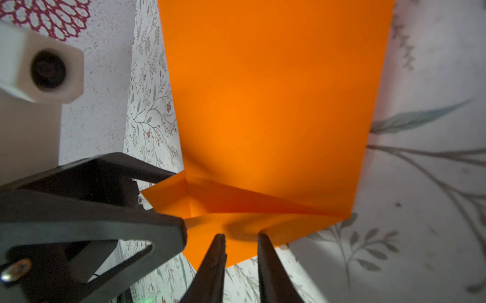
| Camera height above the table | 8.9cm |
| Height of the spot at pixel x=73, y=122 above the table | 9.6cm |
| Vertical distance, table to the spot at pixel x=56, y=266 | 9.5cm |
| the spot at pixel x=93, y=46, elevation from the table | 6.4cm |
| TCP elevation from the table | 2.3cm |
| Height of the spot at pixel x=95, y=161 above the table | 7.9cm |
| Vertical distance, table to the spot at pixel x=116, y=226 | 7.5cm |
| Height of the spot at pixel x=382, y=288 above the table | 0.0cm |
